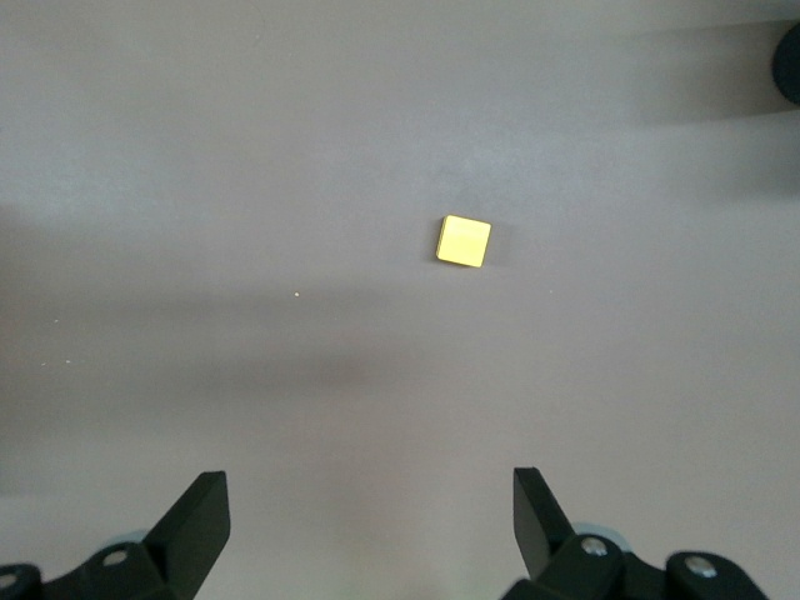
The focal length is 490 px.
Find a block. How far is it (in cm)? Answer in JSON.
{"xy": [464, 239], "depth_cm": 54.9}
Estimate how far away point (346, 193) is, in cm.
57.9
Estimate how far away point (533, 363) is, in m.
0.610
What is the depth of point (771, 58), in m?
0.542
